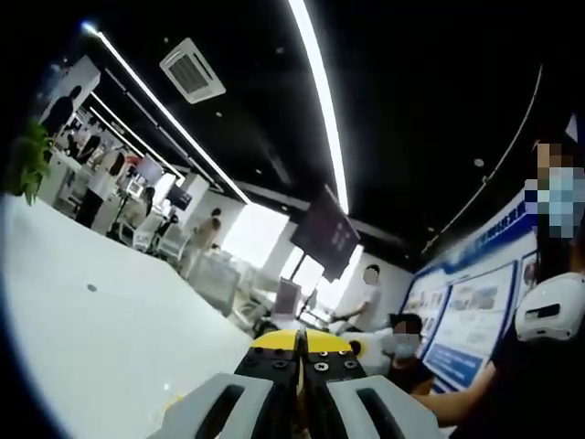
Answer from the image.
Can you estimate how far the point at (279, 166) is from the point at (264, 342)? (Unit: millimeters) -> Straight line: 3628 mm.
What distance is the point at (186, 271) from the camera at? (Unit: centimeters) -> Approximately 294 cm.
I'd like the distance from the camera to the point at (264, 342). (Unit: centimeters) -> I'd say 9 cm.
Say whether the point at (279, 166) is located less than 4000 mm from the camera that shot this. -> Yep
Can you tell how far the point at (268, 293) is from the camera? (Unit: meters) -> About 2.60 m from the camera.
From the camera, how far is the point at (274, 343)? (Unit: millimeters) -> It's 87 mm away.
